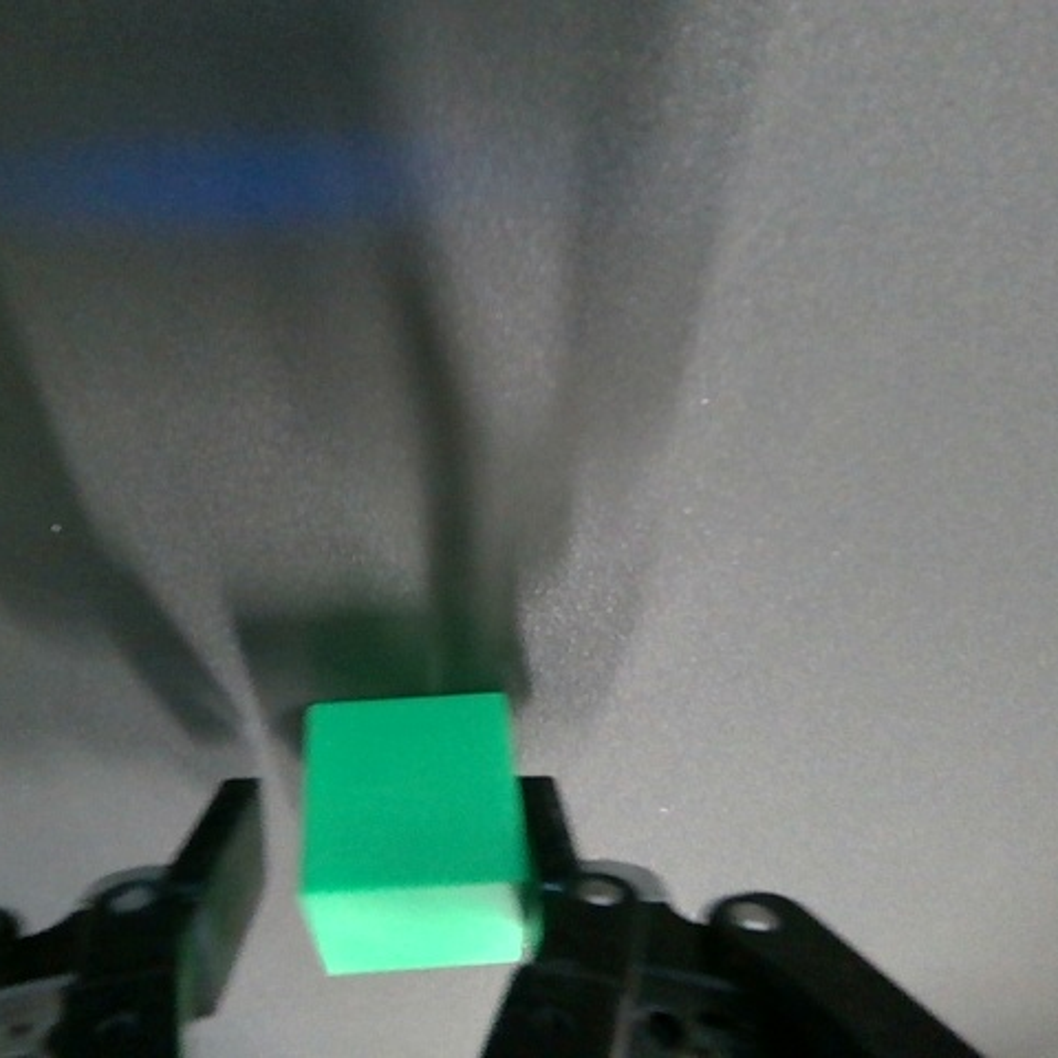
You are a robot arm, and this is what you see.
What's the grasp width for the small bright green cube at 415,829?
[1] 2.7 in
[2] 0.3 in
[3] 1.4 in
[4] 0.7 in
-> 3
